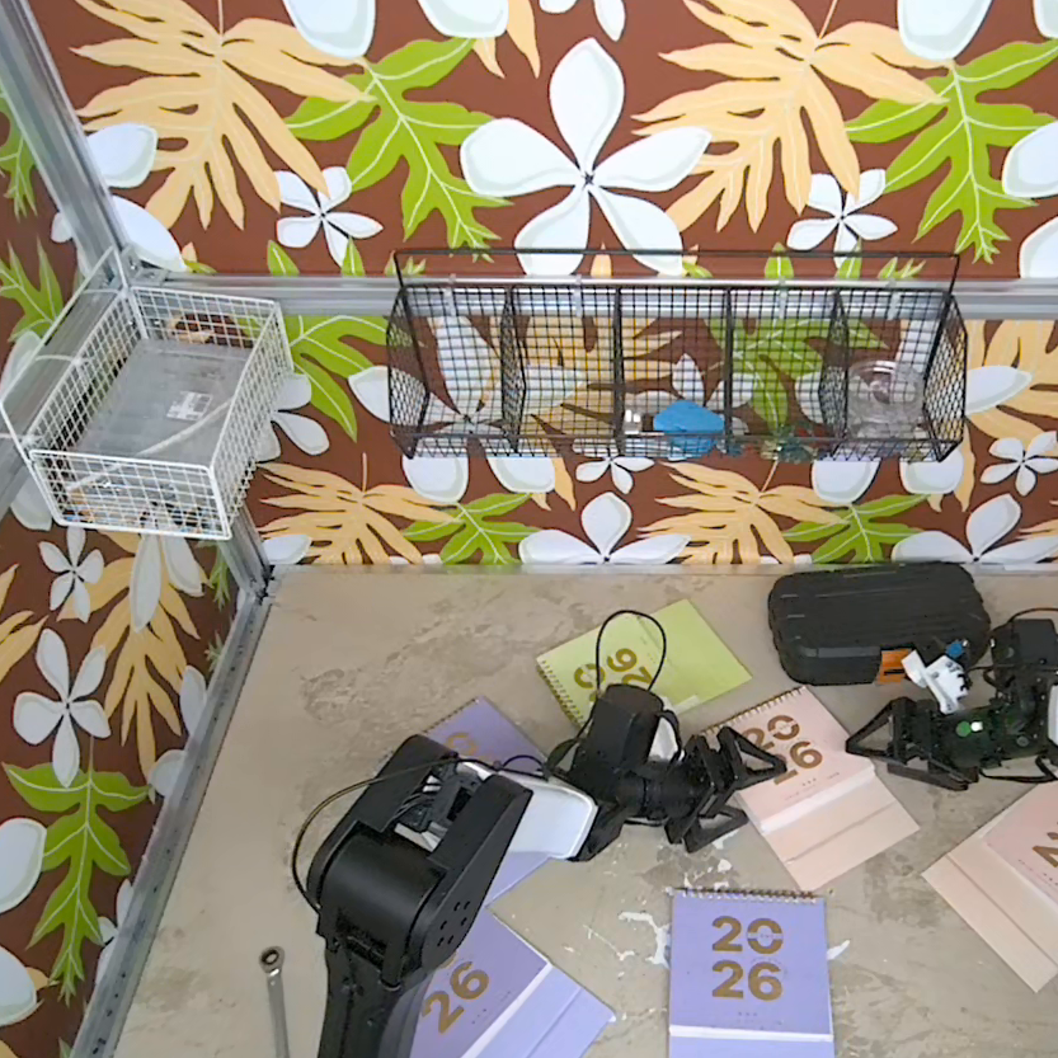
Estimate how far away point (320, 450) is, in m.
1.125
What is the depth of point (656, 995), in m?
0.882
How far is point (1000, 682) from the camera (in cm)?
90.0
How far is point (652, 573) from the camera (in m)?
1.252
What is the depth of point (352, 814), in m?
0.589
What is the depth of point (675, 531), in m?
1.235
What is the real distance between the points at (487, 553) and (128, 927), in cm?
61.0
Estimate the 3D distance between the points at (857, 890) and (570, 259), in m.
0.703
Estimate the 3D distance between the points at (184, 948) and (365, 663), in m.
0.376
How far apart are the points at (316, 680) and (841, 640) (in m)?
0.630
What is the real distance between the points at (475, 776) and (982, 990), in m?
0.565
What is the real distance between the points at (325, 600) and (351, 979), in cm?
74.8
